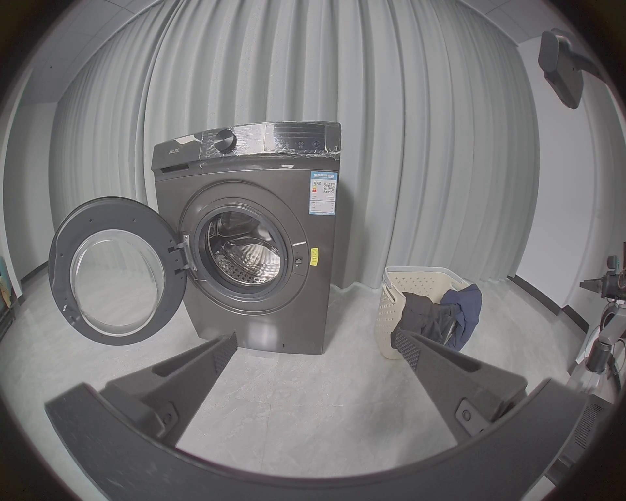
Seen from the camera, the steel drum seen at column 244, row 250 lies at a depth of 804 mm.
A straight line from the steel drum seen at column 244, row 250 to the spot at pixel column 201, row 255 would be 291 mm long.
The spot at pixel column 380, row 288 lies at roughly 1168 mm from the camera.
